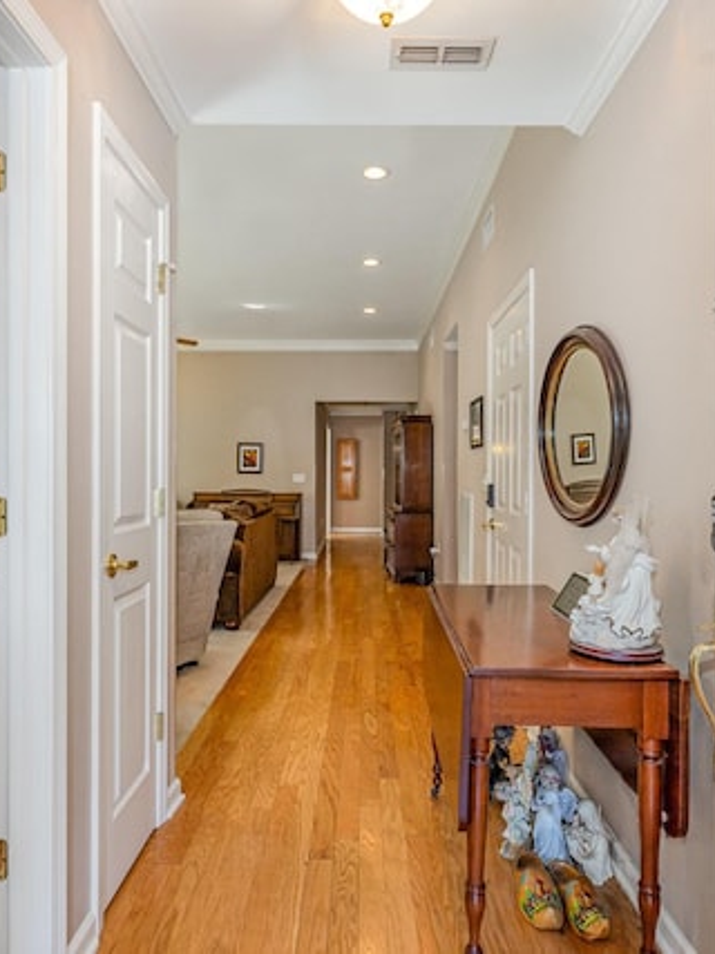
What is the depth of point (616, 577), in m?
1.586
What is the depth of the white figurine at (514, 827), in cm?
216.8
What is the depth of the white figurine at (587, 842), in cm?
202.0
